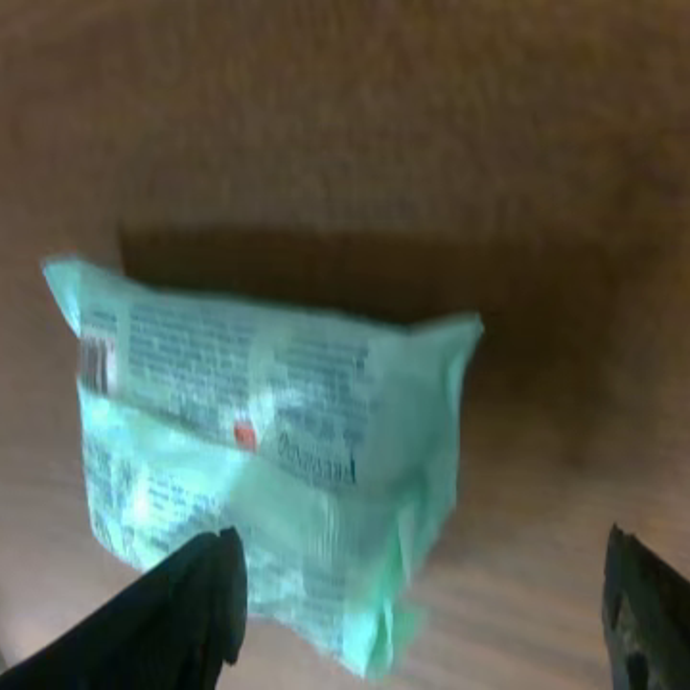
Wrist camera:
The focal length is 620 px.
Tell me whether the green glove package at (271, 413) is above or below the gripper axis in the wrist view, and how far.
0.5 inches up in the tool frame.

right of the claw: the green glove package at (271, 413)?
No.

Along the approach axis only, how far from the fingertips to the green glove package at (271, 413)?
About 1.0 inches along the axis.

